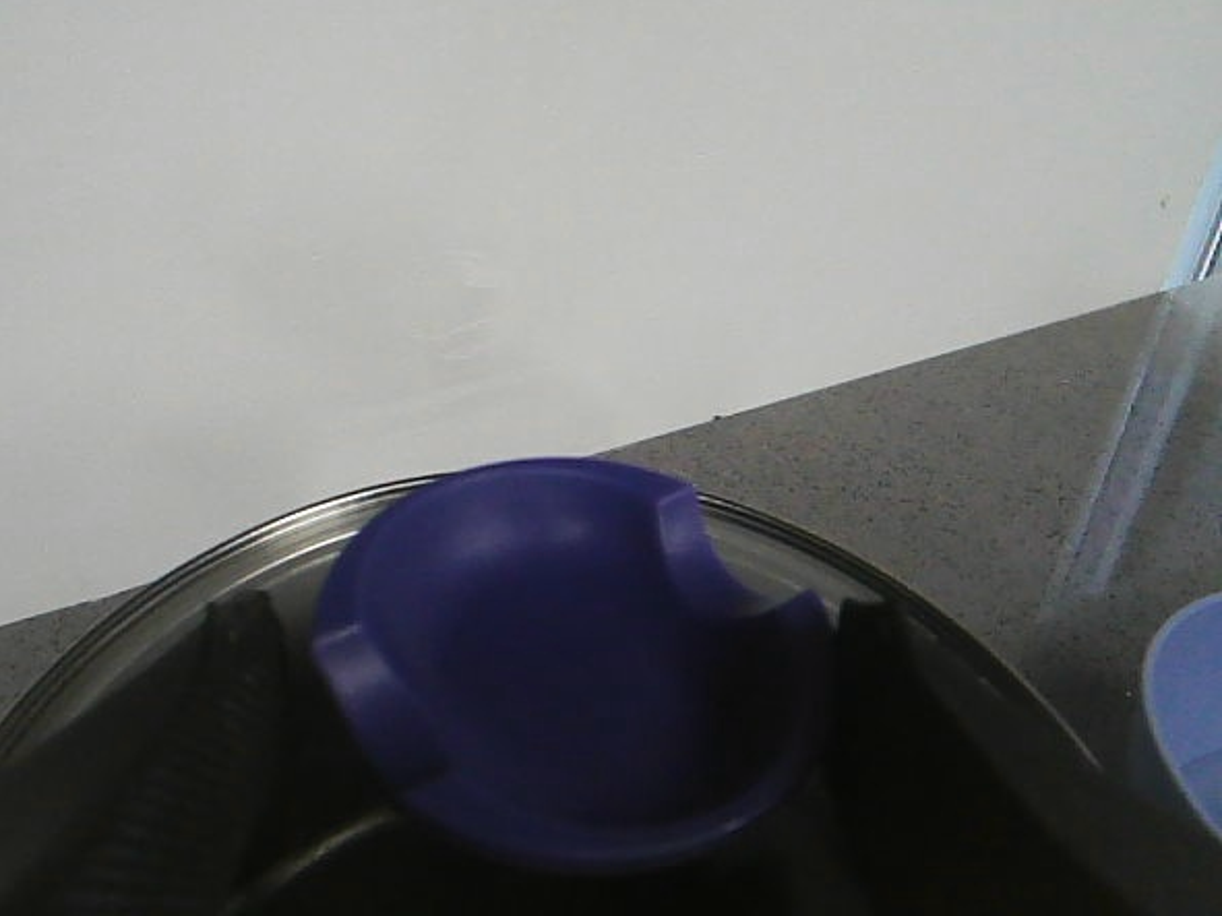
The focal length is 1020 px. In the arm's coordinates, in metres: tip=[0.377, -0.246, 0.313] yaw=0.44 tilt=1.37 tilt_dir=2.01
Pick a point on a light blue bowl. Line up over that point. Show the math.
Light blue bowl: at (1183, 666)
Going straight down, the gripper lands at: (557, 678)
Offset right in the picture ~ 0.199 m
Offset up in the picture ~ 0.136 m
Picture right, in the arm's axes = (cos(yaw), sin(yaw)) = (cos(0.44), sin(0.44)) = (0.905, 0.426)
Picture up, in the arm's axes = (-sin(yaw), cos(yaw)) = (-0.426, 0.905)
Move = offset right * picture right + offset up * picture up = 0.199 * (0.905, 0.426) + 0.136 * (-0.426, 0.905) = (0.122, 0.208) m
Target = tip + move = (0.377, -0.246) + (0.122, 0.208) = (0.499, -0.038) m
Distance to move = sqrt(0.122**2 + 0.208**2) = 0.241 m
Lined up before moving (within 0.02 m)? 0.241 >= 0.02, so no
